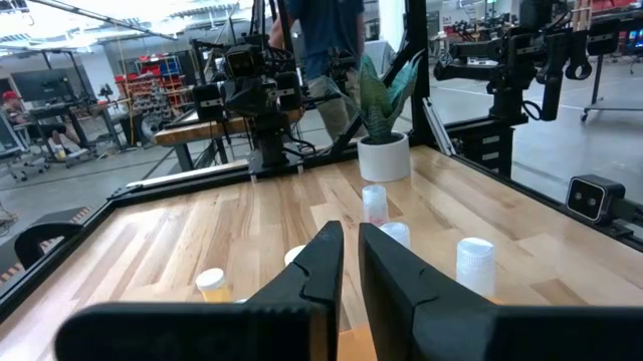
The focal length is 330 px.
Which way, up or down in the wrist camera picture, should the jaws move so they point straight at the bottle at <211, 280>?
down
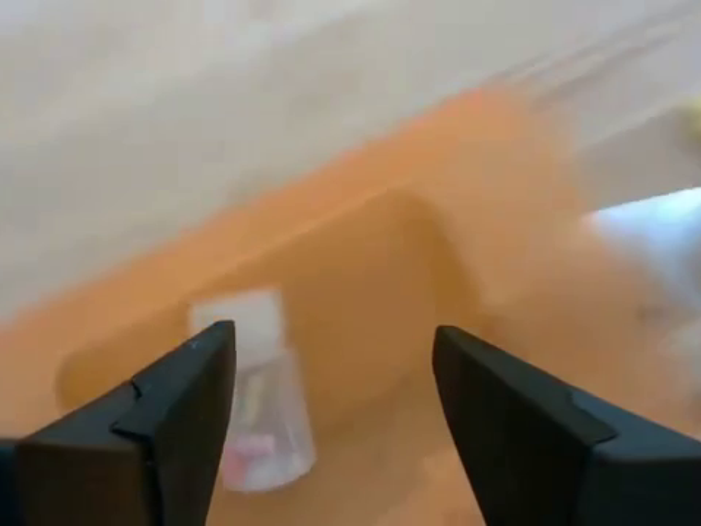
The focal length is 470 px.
Which way, up or down in the wrist camera picture, should the jaws move so they point straight at the white bottle at <267, 459>?
down
